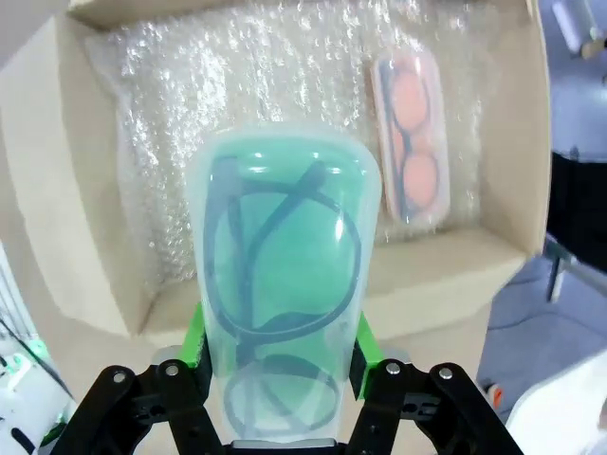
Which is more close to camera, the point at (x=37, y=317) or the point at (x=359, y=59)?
the point at (x=359, y=59)
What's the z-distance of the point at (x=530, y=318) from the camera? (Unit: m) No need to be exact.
1.58 m
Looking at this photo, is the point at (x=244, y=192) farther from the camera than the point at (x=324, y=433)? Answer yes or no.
no
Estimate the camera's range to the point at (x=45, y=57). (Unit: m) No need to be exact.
0.16 m
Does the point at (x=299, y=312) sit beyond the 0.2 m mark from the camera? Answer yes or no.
no
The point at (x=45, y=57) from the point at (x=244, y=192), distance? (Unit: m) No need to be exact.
0.20 m
